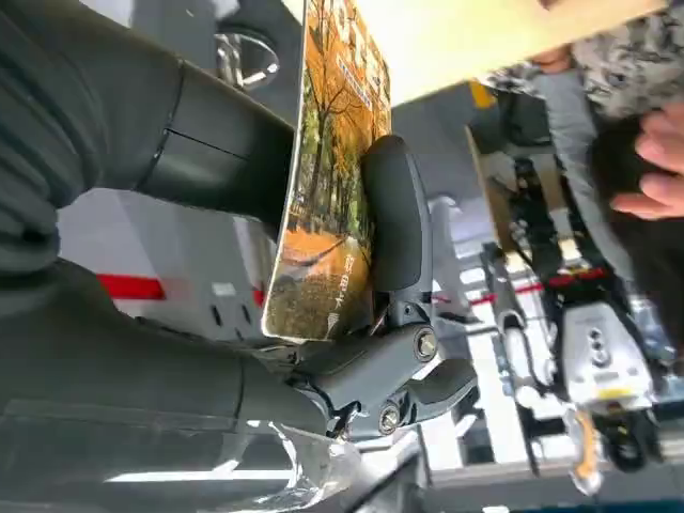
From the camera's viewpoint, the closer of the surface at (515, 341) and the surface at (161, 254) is the surface at (161, 254).
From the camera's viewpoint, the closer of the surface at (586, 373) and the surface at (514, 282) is the surface at (586, 373).
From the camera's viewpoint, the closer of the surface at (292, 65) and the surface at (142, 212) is the surface at (142, 212).
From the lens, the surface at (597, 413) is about 165 centimetres away.
